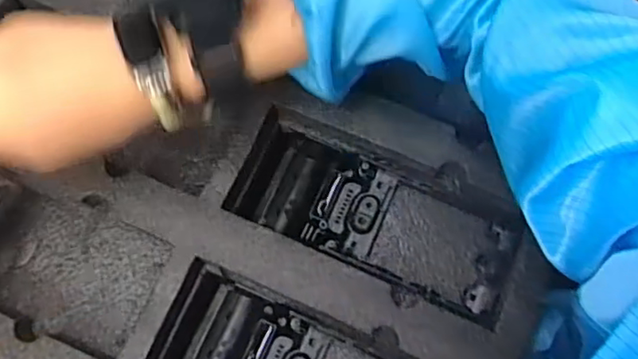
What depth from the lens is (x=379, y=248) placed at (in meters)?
0.43

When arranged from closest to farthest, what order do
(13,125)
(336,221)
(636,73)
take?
(636,73)
(13,125)
(336,221)

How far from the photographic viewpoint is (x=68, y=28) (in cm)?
34.3

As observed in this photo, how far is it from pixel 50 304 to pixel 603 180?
345 millimetres

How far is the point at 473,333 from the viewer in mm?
387

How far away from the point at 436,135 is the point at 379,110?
0.140 feet

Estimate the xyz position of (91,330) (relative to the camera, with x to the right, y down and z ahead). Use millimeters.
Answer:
(-150, 99, 412)

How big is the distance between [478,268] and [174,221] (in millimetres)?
205

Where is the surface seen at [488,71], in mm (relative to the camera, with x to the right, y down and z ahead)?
(93, -59, 343)

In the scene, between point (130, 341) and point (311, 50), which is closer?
point (311, 50)

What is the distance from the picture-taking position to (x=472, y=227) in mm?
431

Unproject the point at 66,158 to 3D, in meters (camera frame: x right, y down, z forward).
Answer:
(-0.136, -0.011, 0.336)

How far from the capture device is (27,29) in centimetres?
33.2

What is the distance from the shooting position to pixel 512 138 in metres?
0.35

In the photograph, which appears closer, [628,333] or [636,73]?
[628,333]

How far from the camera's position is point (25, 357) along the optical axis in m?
0.38

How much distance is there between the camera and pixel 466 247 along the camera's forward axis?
42.9 cm

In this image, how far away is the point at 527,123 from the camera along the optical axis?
1.081 ft

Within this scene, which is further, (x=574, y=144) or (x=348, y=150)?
(x=348, y=150)

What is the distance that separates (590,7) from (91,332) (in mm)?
356

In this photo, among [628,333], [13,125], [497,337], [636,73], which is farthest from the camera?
[497,337]

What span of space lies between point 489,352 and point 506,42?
0.615 ft

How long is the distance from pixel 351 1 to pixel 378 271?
17.5 cm
